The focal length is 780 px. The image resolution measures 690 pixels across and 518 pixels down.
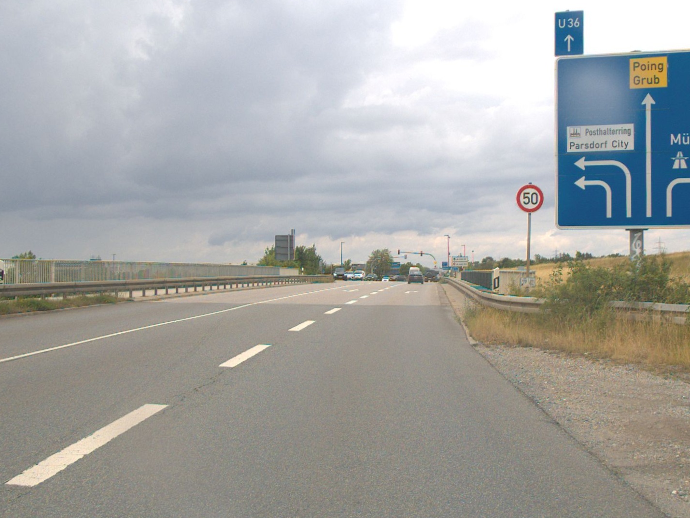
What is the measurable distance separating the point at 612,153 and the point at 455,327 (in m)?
5.00

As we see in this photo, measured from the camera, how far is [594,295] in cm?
1393

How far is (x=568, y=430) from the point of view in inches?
275

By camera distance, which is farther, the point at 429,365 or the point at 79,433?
the point at 429,365

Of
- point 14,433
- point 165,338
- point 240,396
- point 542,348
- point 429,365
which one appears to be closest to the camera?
point 14,433

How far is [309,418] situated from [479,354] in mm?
5972

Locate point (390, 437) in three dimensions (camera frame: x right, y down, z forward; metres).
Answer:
(0.39, 1.44, 6.64)

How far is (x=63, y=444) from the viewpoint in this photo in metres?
6.29

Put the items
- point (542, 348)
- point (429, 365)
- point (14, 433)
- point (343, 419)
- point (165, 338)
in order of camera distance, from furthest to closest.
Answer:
point (165, 338) > point (542, 348) > point (429, 365) > point (343, 419) > point (14, 433)

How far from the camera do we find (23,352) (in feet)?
40.7

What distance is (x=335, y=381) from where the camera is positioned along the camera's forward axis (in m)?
9.88

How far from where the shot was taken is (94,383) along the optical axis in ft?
30.3

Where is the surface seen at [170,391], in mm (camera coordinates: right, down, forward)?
(-1984, 1434, 8876)

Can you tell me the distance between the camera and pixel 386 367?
36.8 ft

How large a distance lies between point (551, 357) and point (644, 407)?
4.21 meters

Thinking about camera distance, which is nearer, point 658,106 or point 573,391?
point 573,391

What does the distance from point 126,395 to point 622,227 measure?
1171 cm

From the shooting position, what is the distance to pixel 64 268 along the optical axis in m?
29.7

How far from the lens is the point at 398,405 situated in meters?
8.19

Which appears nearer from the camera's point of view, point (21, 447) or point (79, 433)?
point (21, 447)

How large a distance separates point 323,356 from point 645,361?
186 inches

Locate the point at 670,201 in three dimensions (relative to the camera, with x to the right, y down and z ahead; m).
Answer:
(6.68, -1.12, 15.98)

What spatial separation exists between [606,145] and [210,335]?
8.99m
